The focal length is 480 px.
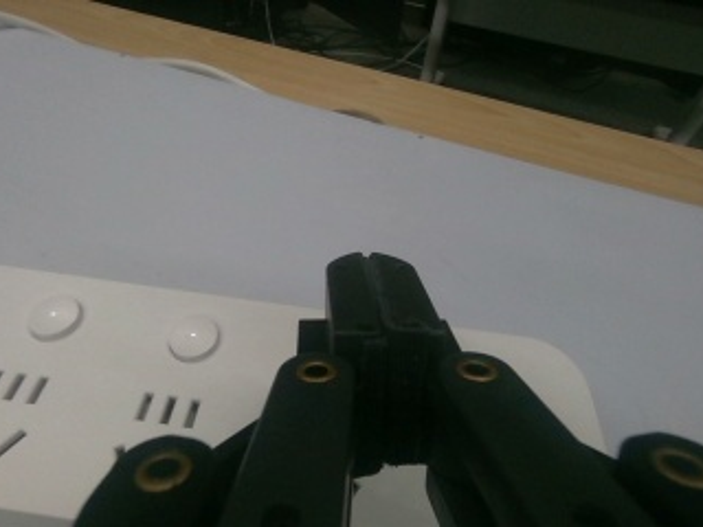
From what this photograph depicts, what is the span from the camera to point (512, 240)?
22.4cm

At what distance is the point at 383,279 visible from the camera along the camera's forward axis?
9.4 cm

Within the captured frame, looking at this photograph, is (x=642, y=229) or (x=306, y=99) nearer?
(x=642, y=229)

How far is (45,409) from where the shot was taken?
117 mm

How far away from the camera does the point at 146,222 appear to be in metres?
0.205

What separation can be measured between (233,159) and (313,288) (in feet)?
0.304

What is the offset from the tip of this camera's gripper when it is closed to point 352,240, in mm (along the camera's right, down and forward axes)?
(0, -17, 100)

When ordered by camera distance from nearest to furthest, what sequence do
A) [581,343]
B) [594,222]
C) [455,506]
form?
[455,506] < [581,343] < [594,222]

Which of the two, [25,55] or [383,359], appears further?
[25,55]

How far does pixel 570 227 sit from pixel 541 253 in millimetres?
27

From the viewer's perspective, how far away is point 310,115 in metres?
0.277

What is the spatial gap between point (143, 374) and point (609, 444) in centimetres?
14.9

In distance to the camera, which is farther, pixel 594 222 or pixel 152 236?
pixel 594 222

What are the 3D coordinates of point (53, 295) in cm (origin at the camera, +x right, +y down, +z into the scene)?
(-9.1, 1.0, 13.9)

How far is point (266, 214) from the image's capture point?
0.714ft

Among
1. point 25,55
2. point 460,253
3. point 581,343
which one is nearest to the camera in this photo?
point 581,343

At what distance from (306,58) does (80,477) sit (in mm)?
330

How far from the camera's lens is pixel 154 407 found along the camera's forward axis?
121 mm

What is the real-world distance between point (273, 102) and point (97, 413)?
213 millimetres

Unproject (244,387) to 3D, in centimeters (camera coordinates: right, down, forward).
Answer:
(-2.9, 3.4, 12.8)

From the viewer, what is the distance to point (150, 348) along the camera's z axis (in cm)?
13.2

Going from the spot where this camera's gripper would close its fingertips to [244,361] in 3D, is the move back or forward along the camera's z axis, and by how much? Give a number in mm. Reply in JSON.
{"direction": "forward", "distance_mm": 21}

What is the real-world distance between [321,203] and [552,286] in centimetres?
10.7

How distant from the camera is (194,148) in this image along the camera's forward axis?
245 millimetres

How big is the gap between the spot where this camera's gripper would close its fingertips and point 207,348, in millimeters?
49

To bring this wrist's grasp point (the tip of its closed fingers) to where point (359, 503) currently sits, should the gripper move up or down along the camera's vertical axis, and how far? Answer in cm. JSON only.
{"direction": "down", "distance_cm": 5.0}

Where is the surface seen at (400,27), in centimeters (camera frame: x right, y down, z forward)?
(18.5, -90.0, 183.1)
